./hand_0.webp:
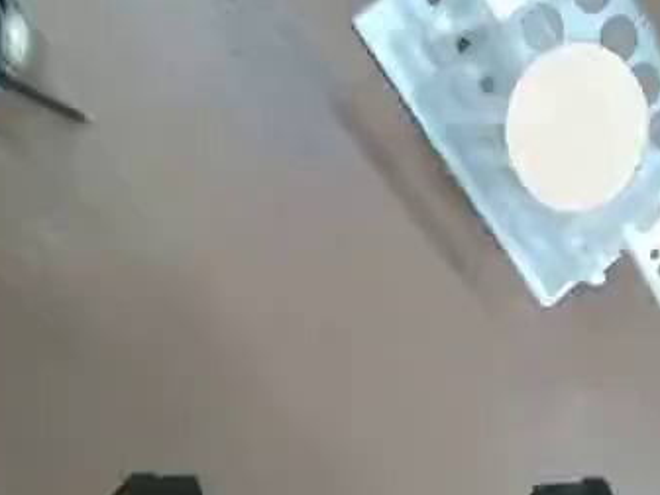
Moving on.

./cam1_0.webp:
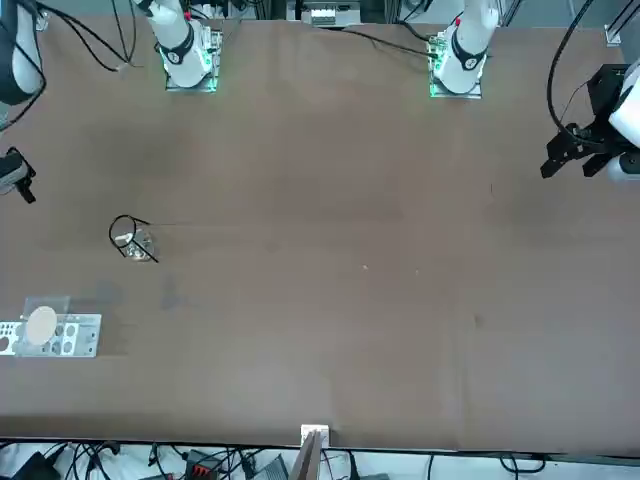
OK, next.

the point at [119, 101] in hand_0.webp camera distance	41.1 cm
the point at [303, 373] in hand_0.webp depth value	45.8 cm
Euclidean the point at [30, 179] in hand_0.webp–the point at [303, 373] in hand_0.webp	18.3 cm
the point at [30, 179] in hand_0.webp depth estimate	40.8 cm
